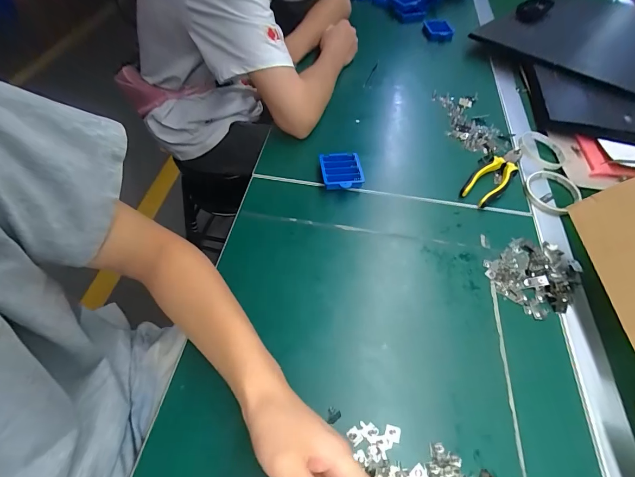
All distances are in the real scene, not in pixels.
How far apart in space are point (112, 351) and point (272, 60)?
0.485 m

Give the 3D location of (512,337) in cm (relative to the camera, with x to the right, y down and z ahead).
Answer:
(23.9, 12.1, 40.4)

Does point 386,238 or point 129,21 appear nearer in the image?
point 386,238

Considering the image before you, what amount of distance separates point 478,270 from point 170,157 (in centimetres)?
82.2

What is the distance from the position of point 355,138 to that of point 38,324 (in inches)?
21.25

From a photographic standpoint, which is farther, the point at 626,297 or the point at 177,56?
the point at 177,56

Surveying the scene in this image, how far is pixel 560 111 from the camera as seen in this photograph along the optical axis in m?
0.616

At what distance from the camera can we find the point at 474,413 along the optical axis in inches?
13.60

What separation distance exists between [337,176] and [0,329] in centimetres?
41.5

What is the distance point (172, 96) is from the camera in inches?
29.80

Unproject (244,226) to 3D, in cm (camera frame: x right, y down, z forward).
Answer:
(-10.7, -1.8, 48.3)

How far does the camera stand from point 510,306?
0.423 metres

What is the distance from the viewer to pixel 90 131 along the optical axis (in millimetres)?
269

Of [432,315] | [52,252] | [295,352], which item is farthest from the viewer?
[432,315]

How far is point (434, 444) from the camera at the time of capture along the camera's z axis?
0.330 m

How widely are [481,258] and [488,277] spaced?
0.097 feet

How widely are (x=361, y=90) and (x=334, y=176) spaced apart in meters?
0.272

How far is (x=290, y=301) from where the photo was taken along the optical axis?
1.366ft

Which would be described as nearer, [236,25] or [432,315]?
[432,315]

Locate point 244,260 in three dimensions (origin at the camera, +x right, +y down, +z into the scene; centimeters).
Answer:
(-9.7, 2.9, 44.0)

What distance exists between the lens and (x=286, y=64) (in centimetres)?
53.6

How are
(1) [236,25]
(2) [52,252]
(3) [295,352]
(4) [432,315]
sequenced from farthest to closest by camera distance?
(1) [236,25] > (4) [432,315] > (3) [295,352] > (2) [52,252]

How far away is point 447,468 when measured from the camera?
12.53 inches
